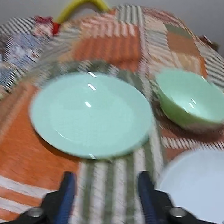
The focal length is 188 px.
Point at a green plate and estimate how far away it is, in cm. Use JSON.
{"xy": [90, 116], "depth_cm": 28.1}
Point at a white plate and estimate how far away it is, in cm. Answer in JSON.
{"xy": [217, 191], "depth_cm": 20.1}
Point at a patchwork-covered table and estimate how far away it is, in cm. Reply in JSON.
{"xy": [34, 164], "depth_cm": 21.2}
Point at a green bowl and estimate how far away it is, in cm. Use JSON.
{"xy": [193, 101], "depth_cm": 33.3}
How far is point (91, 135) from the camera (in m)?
0.26
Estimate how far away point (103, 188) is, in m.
0.20
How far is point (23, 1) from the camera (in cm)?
118.9
